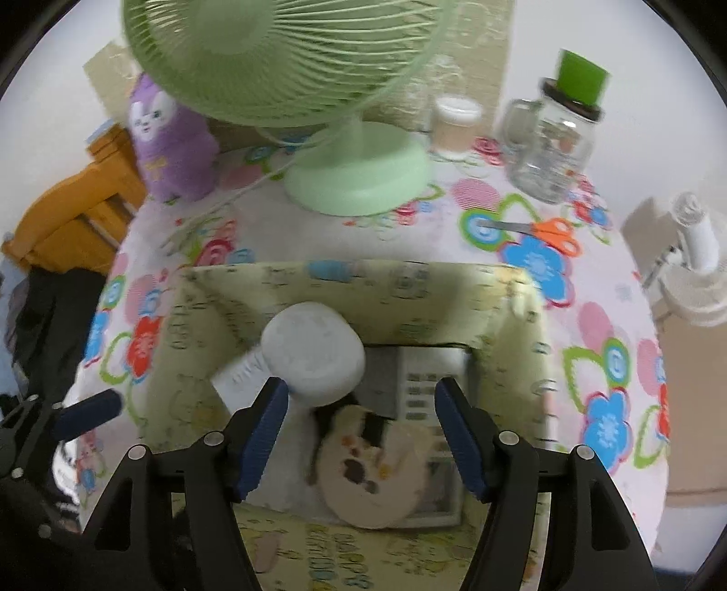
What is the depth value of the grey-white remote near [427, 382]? 16.9 cm
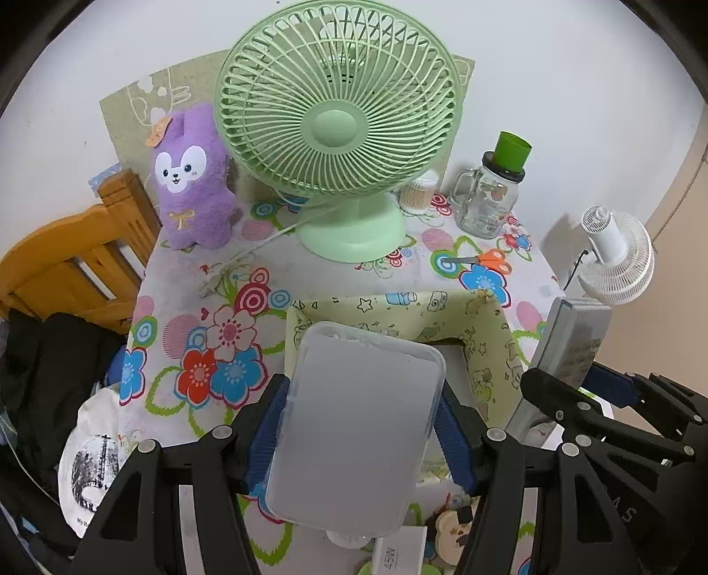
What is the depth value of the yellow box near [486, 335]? 24.6 cm
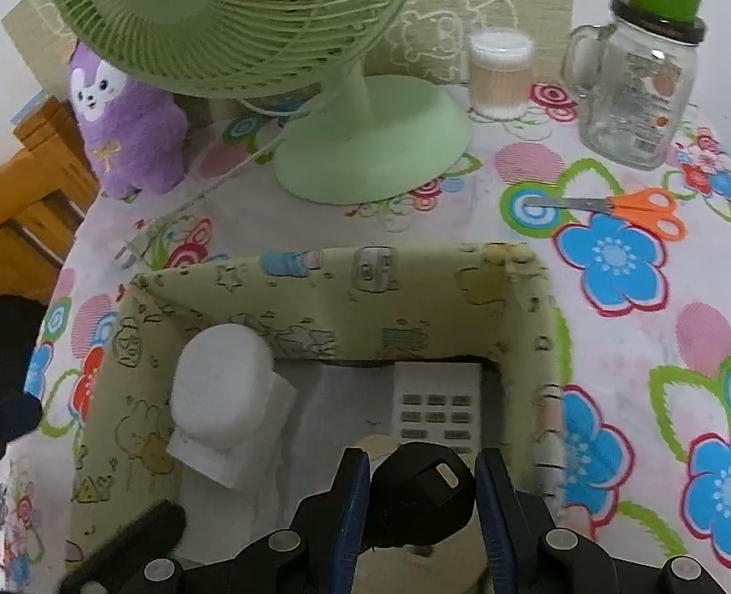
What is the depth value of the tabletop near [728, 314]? 20.2 cm
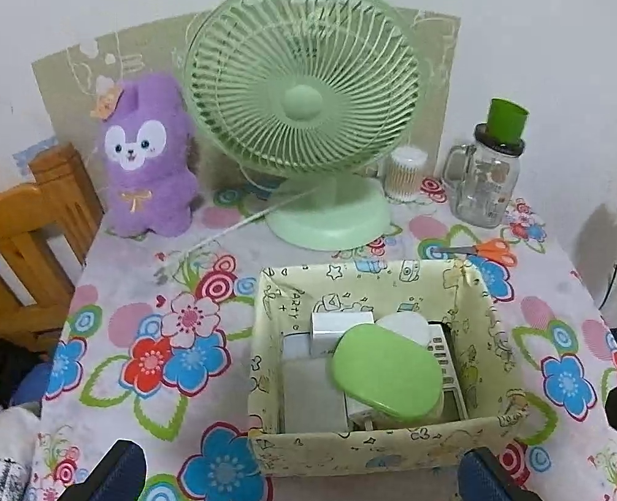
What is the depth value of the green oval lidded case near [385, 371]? 27.7 cm
